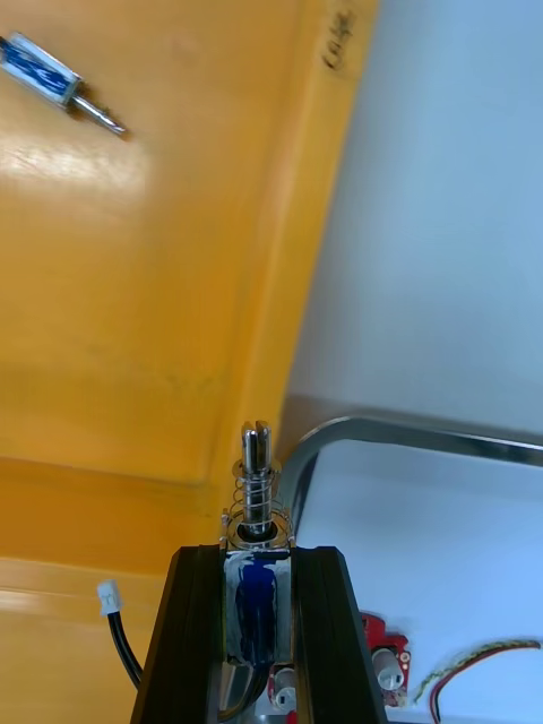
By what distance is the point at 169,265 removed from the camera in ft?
0.710

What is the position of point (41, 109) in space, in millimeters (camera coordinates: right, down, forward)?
(-97, -107, 195)

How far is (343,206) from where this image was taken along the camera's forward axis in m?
0.217

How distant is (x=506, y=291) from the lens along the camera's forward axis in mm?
234

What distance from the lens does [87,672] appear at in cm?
27.9

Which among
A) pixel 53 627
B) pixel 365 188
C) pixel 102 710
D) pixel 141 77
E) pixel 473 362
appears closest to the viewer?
pixel 141 77

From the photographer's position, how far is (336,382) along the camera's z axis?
9.43 inches

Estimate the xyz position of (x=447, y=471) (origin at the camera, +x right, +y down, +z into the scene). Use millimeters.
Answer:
(108, 70, 257)

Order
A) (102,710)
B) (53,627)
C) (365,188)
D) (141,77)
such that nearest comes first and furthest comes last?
(141,77)
(365,188)
(53,627)
(102,710)

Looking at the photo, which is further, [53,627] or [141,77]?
[53,627]

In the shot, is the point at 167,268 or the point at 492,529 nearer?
the point at 167,268

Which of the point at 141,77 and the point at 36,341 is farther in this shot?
the point at 36,341

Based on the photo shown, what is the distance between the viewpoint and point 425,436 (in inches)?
8.50

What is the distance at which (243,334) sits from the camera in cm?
20.4

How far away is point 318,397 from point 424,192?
0.117 m

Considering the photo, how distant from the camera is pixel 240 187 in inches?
8.23

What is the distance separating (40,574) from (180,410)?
95 millimetres

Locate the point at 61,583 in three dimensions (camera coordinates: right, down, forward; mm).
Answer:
(-83, 97, 183)

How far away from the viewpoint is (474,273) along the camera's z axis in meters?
0.230

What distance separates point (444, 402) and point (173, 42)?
222mm

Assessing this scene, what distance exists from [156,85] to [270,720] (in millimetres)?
380

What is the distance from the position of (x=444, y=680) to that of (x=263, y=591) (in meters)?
0.301

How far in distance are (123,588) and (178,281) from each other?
14.0 cm
